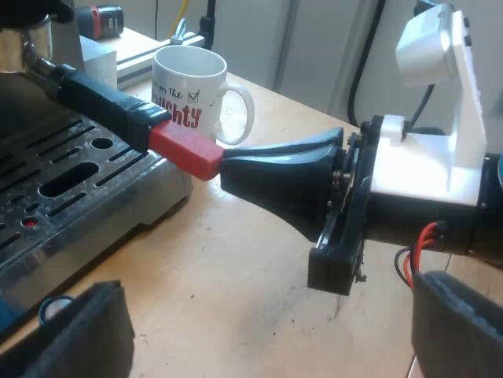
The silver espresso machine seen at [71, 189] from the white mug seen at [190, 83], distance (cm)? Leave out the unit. 18.1
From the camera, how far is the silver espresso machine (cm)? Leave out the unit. 38.4
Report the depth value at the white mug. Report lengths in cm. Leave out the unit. 50.1
